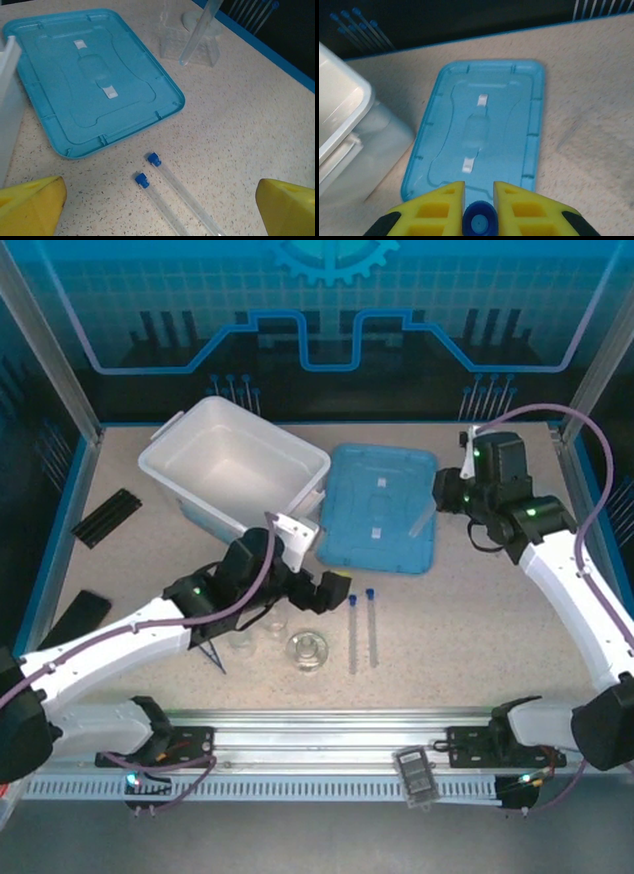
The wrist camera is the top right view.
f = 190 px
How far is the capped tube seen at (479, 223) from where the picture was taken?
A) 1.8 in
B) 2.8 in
B
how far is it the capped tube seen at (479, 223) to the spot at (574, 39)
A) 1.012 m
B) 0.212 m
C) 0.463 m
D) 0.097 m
C
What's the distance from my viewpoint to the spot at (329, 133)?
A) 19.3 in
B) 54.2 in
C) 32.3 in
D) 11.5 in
A
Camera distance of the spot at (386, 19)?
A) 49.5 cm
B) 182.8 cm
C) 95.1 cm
A
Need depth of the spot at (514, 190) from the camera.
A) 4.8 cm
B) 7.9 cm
B
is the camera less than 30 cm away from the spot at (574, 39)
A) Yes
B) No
B
